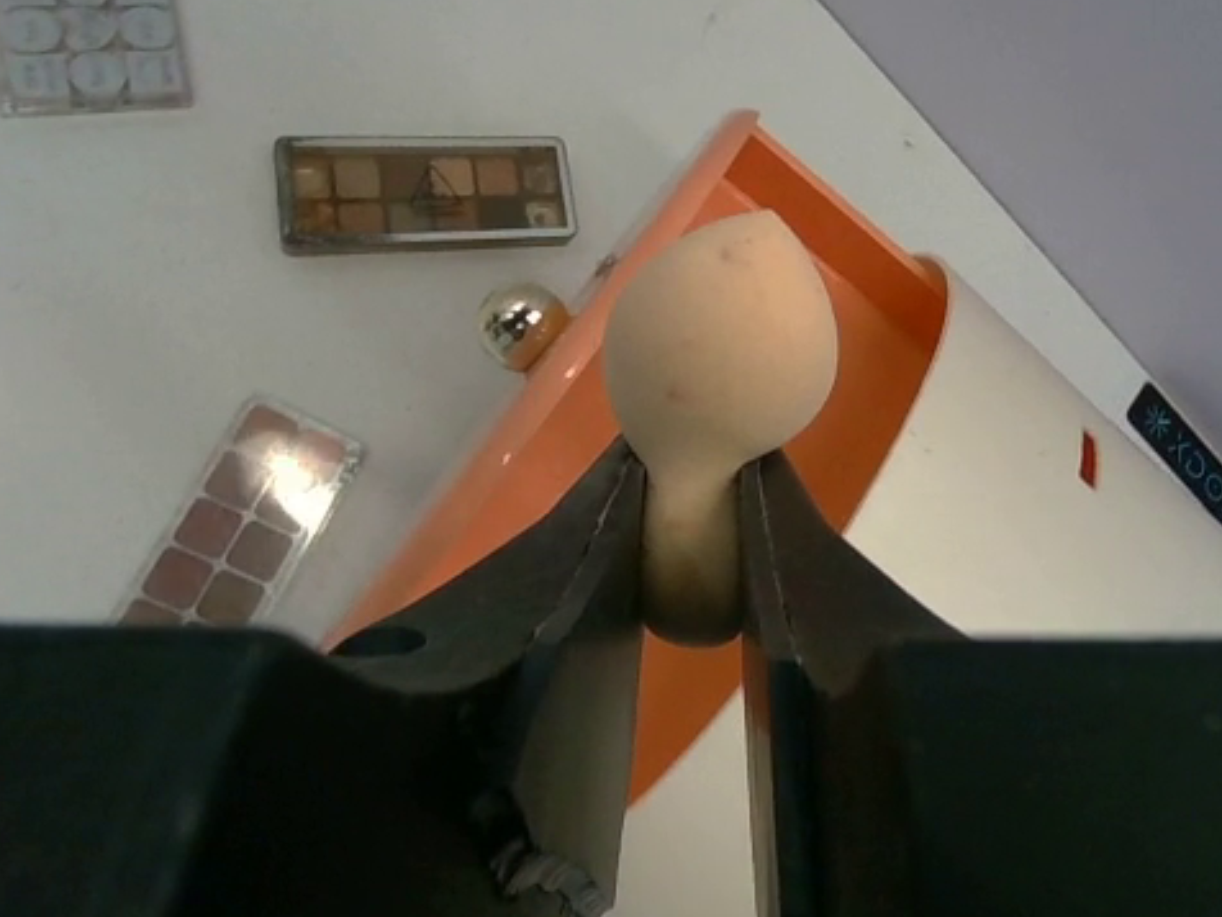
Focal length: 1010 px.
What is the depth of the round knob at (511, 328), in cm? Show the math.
Real size ≈ 2.2 cm
Opposite edges: (488, 352), (550, 290)
Size in pixels = sqrt((550 - 488)^2 + (352 - 290)^2) = 88 px
Distance from the camera = focal length * real size / size in pixels = 1010 * 2.2 / 88 = 25.2 cm
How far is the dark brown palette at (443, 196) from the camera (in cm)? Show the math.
Real size ≈ 12.9 cm
Opposite edges: (278, 196), (571, 196)
Size in pixels = 571 - 278 = 293 px
Distance from the camera = focal length * real size / size in pixels = 1010 * 12.9 / 293 = 44.5 cm
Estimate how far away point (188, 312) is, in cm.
41.1
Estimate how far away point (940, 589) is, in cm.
23.0
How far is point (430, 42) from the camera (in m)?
0.482
